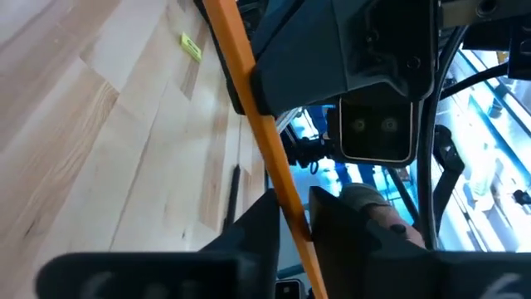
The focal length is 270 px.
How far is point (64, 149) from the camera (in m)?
0.192
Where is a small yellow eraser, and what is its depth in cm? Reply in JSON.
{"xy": [188, 45], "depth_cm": 40.0}
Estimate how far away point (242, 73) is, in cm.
7.1
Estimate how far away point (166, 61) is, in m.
0.341
